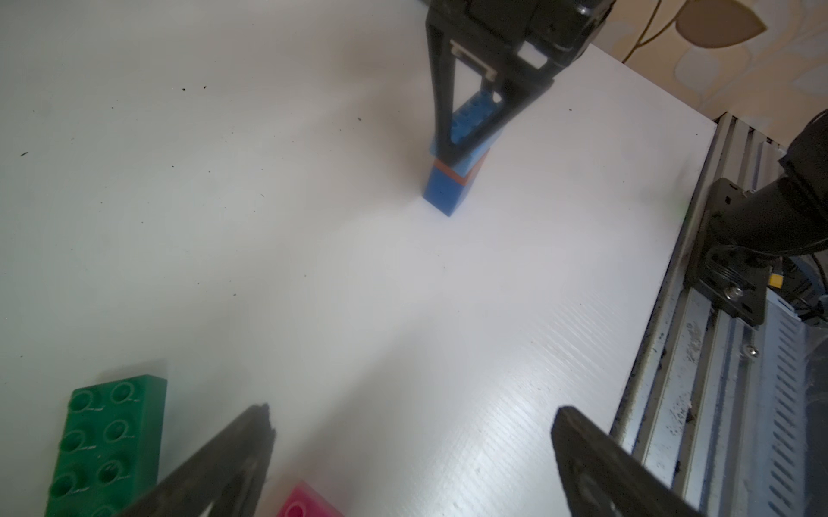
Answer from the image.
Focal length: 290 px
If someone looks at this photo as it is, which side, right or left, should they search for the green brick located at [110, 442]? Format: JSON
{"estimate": "left"}
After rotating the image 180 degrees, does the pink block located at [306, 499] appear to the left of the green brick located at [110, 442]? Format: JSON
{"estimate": "yes"}
